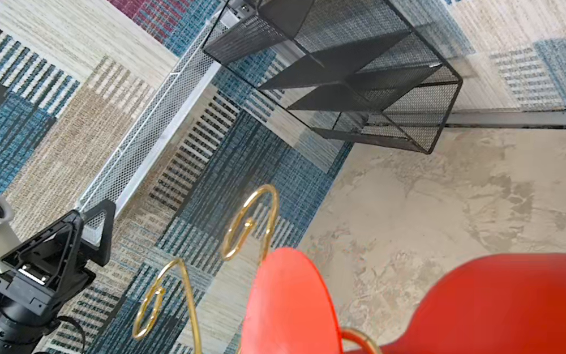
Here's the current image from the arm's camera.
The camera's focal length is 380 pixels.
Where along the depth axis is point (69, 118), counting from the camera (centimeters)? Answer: Seen from the camera, point (69, 118) lies at a depth of 75 cm.
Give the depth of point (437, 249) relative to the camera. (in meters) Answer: In this image, the depth of point (437, 249) is roughly 0.53 m.
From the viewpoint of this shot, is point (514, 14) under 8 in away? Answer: No
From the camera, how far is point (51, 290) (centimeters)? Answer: Looking through the camera, point (51, 290) is about 45 cm away.
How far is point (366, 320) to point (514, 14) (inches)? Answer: The distance separating point (366, 320) and point (514, 14) is roughly 17 in.
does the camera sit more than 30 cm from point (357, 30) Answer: Yes
